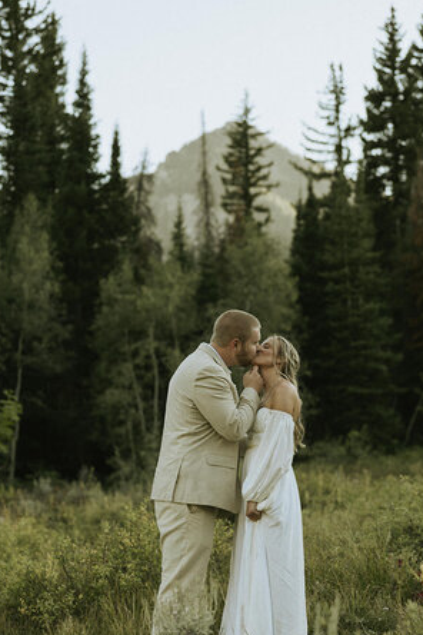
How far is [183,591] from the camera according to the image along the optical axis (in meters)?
5.27

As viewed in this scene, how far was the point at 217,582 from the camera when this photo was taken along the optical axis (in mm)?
7141

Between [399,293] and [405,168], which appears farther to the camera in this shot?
[405,168]

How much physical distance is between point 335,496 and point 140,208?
39.2 meters

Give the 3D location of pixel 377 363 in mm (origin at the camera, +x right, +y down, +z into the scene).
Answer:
(7206, 2011, 35617)

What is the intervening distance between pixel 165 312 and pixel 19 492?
56.7 feet

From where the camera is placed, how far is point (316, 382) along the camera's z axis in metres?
36.9

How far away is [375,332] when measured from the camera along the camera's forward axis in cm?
3574

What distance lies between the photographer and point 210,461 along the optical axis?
5.43m

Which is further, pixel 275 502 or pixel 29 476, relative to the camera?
pixel 29 476

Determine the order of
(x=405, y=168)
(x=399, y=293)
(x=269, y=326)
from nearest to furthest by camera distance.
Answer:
(x=269, y=326), (x=399, y=293), (x=405, y=168)

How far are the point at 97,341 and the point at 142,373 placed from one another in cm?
252

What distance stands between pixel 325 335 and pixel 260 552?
107 feet

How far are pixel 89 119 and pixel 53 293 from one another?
12.5 metres

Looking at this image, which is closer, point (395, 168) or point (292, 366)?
point (292, 366)

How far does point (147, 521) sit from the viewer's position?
9.12 m

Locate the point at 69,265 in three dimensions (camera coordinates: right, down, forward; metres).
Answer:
(-7.18, -2.63, 41.89)

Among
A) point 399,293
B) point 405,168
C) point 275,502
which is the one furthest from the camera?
point 405,168

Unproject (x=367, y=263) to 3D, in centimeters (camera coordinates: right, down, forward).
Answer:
(722, -247, 3806)

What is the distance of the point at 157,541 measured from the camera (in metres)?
8.54

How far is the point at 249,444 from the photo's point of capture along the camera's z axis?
559cm

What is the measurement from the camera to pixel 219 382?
539 centimetres

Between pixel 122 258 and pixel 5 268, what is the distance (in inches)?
212
